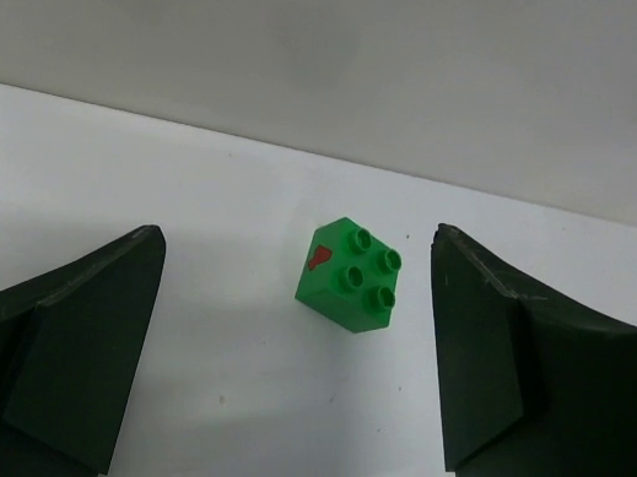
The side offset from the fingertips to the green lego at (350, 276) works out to 25 millimeters right.
